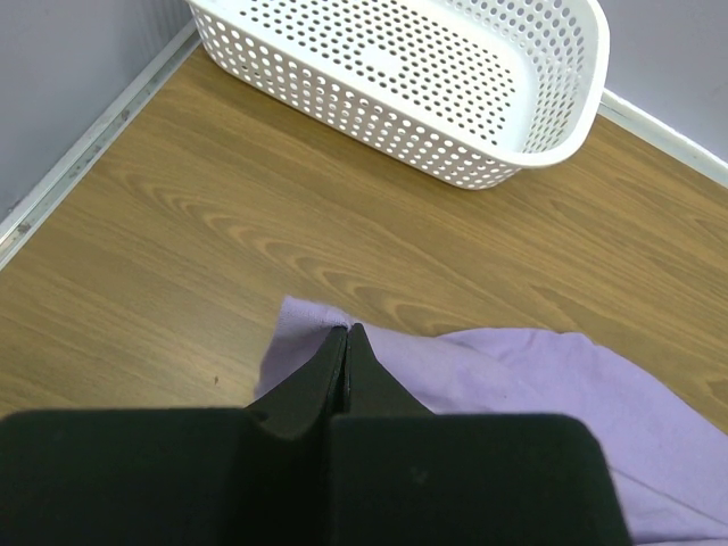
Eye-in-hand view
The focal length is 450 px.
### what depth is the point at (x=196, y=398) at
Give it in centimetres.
The point at (x=196, y=398) sits about 30.1 centimetres away.

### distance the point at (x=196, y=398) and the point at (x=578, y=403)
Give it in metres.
0.297 metres

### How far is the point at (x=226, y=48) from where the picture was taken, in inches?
About 13.6 inches.

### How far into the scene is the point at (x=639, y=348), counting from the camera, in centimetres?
Maybe 40.1 centimetres.

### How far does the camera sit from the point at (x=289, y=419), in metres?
It's about 0.074 metres away.

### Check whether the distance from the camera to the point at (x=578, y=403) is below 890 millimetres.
Yes

